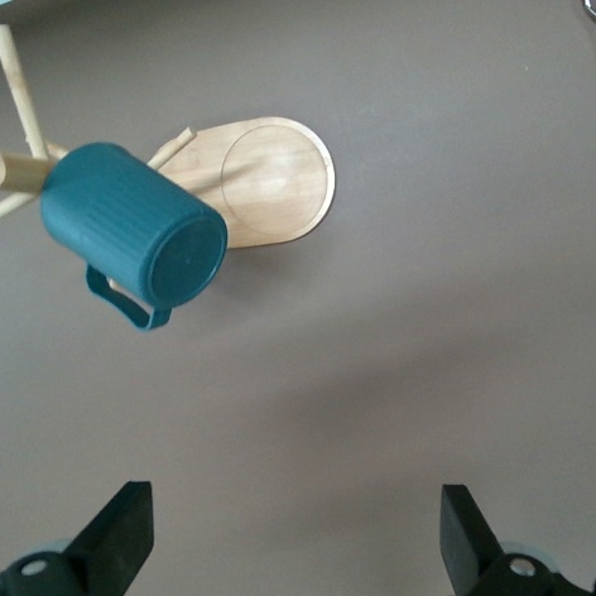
From where the picture was taken, the rack is about 21 inches away.
The distance between the lens and the cup is 11 inches.
The width across the cup works out to 5 inches.
